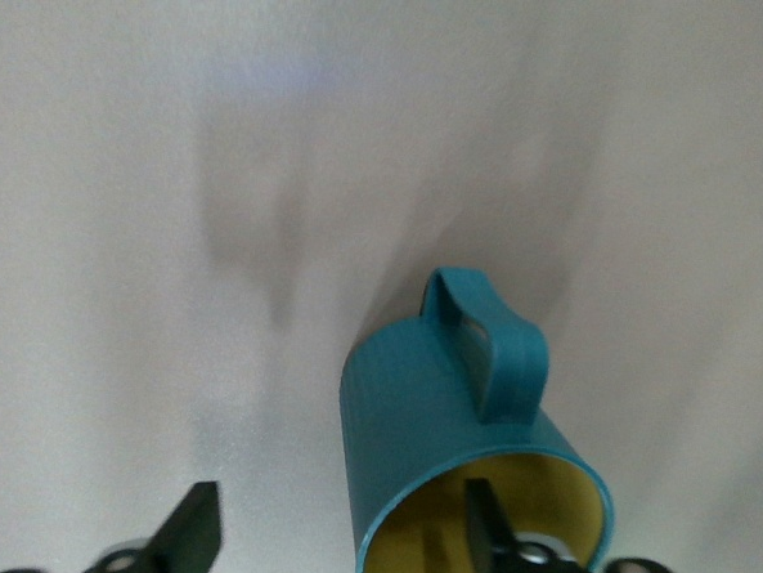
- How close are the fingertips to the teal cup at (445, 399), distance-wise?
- approximately 0.05 m
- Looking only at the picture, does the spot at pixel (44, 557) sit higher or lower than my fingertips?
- lower
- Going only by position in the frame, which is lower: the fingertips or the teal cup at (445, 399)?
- the fingertips
